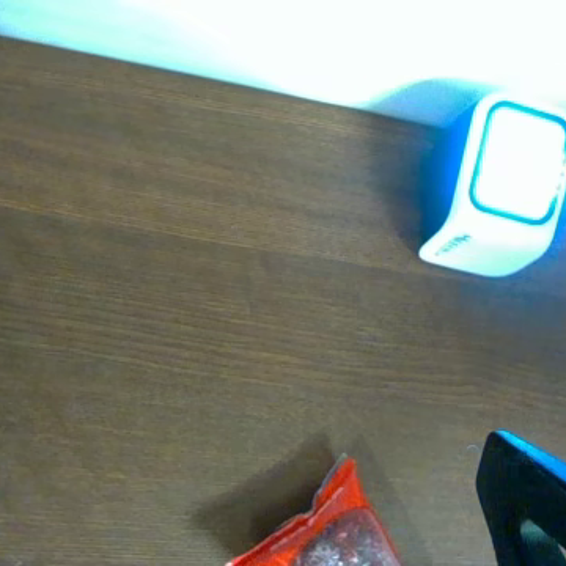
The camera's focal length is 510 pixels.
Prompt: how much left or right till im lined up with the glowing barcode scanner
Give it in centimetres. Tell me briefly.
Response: Approximately 20.5 centimetres right.

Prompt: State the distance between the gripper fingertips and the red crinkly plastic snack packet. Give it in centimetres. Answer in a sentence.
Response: The gap is 27.6 centimetres.

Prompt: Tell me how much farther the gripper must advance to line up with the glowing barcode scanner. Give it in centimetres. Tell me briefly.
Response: Around 32.0 centimetres to go.

